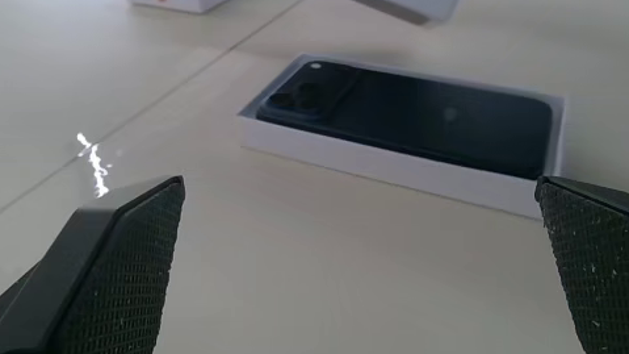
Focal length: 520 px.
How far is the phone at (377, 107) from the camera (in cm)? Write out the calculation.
Actual span ≈ 15.3 cm
Edge pixels: (278, 88), (548, 142)
Span in pixels = √((548 - 278)² + (142 - 88)²) = 275 px
Depth = focal length × actual span / span in pixels = 520 × 15.3 / 275 = 28.9 cm
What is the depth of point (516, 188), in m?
0.24
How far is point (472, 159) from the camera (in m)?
0.25
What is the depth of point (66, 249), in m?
0.07
